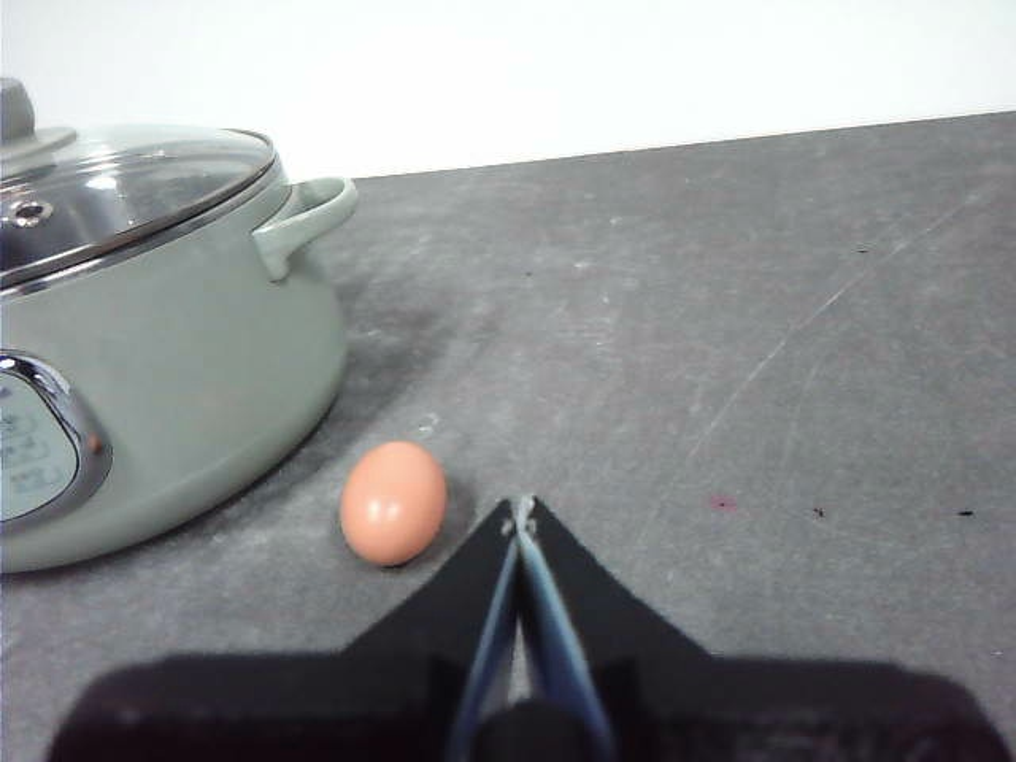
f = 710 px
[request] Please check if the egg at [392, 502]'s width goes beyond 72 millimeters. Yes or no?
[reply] no
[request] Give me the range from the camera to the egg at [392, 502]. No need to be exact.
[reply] Somewhere near 282 millimeters.
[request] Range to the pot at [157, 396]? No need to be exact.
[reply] That's 291 millimeters.
